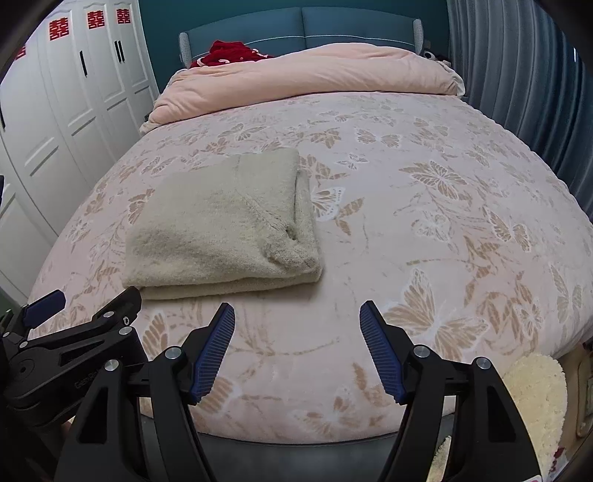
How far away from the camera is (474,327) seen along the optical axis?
0.19 metres

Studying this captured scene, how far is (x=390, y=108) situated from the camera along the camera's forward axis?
69.2cm

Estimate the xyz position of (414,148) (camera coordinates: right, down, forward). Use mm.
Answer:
(282, -244, 464)

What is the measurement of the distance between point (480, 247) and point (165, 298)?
436 mm

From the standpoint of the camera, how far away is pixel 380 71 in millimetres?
852

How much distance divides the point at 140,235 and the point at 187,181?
0.12 m

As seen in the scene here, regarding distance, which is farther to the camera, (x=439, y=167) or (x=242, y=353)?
(x=439, y=167)

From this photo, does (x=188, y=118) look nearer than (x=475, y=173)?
No

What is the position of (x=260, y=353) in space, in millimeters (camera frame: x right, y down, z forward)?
(-37, 103, 208)

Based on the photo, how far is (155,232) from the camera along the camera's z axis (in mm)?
236

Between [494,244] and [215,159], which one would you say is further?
[215,159]

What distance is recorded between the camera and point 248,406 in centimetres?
17.8

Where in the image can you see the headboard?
(333,26)

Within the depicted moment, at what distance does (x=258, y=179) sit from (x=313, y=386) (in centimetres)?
25.3

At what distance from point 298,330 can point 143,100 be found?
2220 millimetres

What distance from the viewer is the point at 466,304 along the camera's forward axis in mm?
211

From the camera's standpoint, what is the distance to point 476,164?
0.42m

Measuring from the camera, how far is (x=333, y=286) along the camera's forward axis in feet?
0.82
